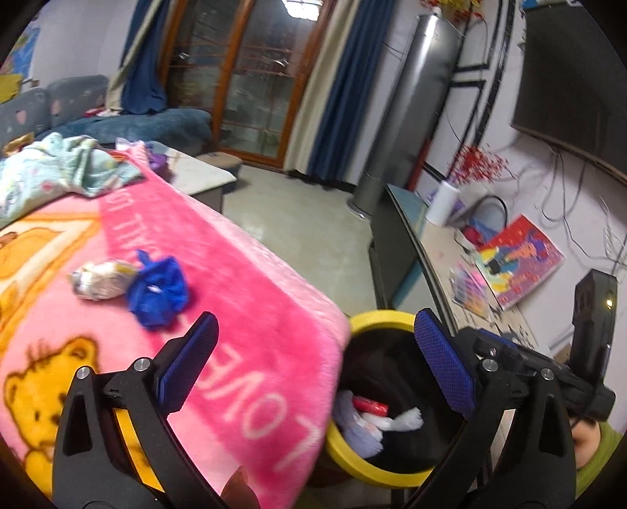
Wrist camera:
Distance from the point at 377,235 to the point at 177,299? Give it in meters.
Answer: About 1.164m
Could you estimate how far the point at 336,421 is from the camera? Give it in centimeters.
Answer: About 35.6cm
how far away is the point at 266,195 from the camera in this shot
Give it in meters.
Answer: About 1.739m
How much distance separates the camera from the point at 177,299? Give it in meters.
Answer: About 0.207m
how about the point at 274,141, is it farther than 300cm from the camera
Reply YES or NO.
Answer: NO
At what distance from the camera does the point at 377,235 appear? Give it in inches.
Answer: About 49.6in
